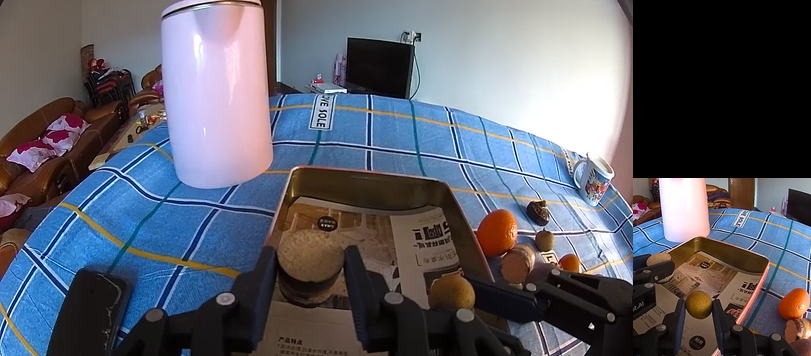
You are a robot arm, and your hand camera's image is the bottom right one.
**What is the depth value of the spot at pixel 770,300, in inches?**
It's about 7.4 inches away.

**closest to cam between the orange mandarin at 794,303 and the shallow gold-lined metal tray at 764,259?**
Looks like the orange mandarin.

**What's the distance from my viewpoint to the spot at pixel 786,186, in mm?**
I'd say 1913 millimetres.

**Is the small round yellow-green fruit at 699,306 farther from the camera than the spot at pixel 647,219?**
no

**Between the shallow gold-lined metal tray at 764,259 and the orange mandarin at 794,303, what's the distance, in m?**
They're about 0.084 metres apart.

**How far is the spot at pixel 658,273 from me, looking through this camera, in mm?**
119 millimetres or so.

